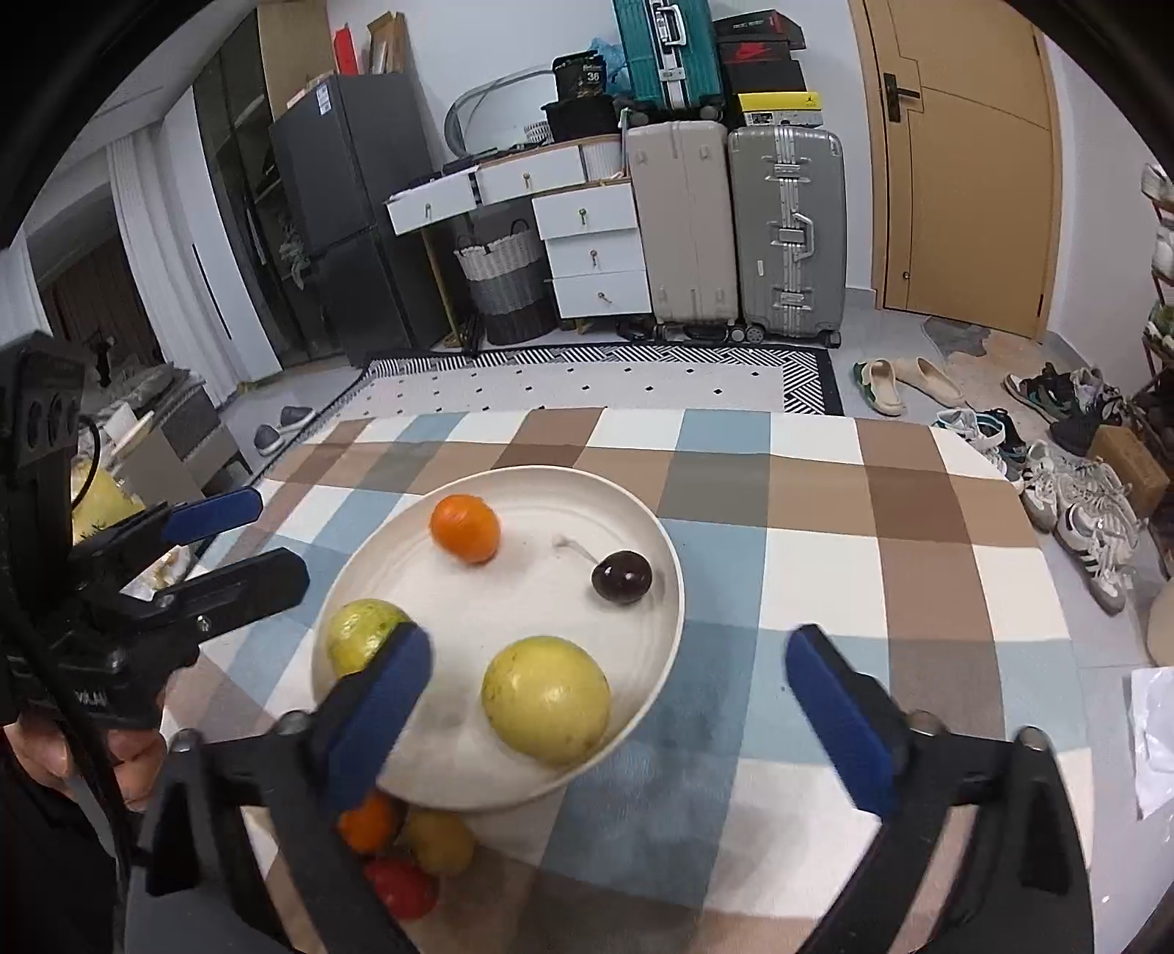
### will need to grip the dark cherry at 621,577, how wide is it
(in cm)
2.7 cm

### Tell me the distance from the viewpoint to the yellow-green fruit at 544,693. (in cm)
14.4 cm

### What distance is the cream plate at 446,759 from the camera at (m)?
0.171 m

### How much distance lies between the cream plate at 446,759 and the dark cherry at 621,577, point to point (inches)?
4.6 in

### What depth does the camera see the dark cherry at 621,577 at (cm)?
20.3 cm

